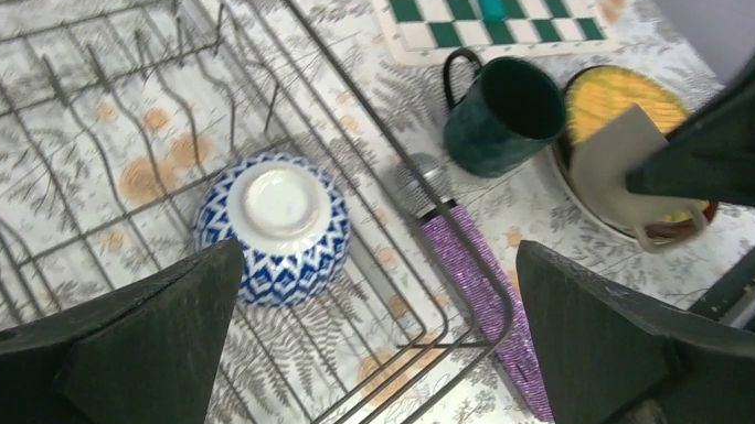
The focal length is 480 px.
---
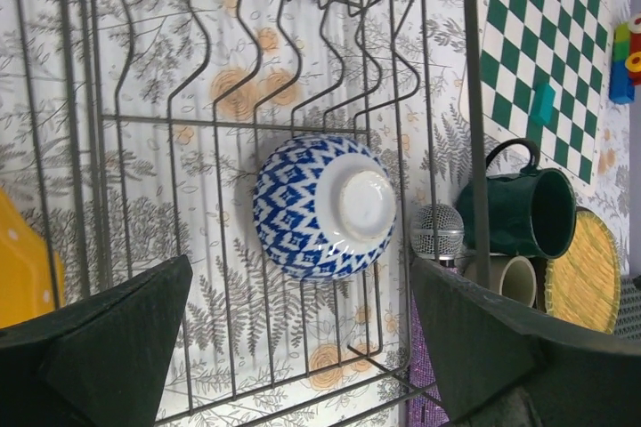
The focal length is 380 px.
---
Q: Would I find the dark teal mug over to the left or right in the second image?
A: right
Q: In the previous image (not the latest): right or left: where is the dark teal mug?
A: right
